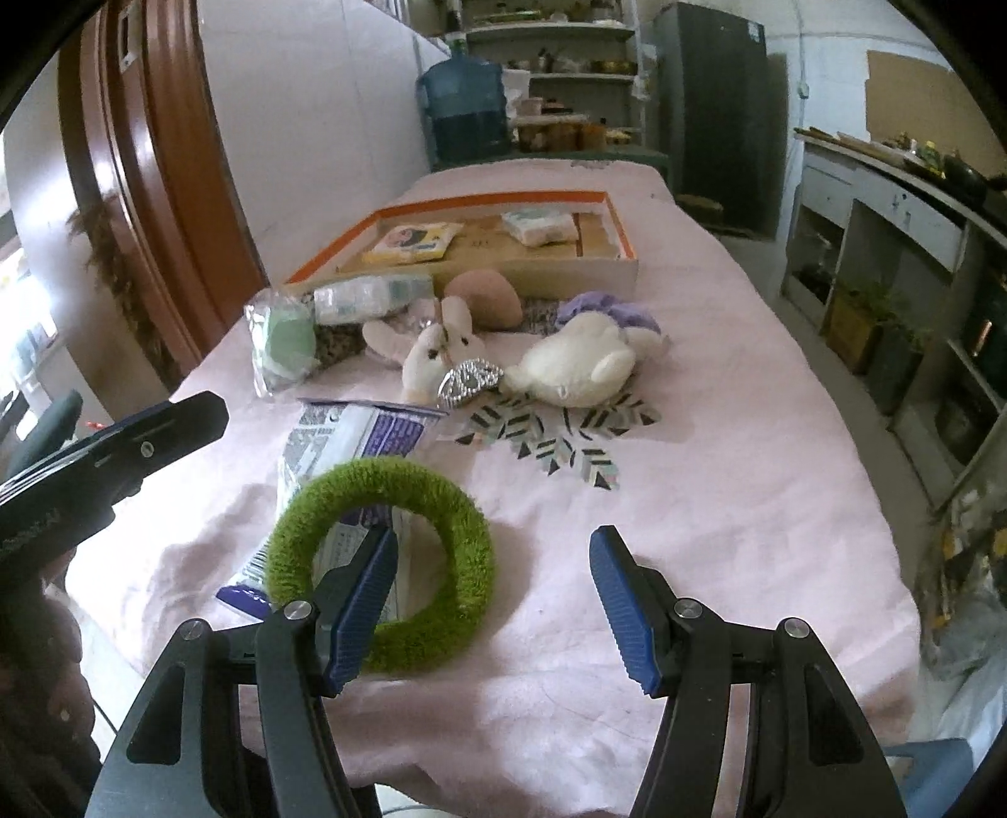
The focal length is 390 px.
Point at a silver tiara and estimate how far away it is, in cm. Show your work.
Location: (469, 378)
Endpoints: (438, 393), (498, 367)
Apparent size = sqrt((498 - 438)**2 + (393 - 367)**2) = 65 px
Physical size ~ 3.1 cm
Distance from the camera = focal length * physical size / apparent size = 390 * 3.1 / 65 = 18.6 cm
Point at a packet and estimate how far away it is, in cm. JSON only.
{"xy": [353, 435], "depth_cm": 15.5}
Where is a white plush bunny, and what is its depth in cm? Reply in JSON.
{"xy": [579, 365], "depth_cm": 16.3}
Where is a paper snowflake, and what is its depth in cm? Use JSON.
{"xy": [554, 441], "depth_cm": 18.2}
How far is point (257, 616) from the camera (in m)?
0.108
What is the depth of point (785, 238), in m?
1.724
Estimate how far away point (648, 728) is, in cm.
8.8
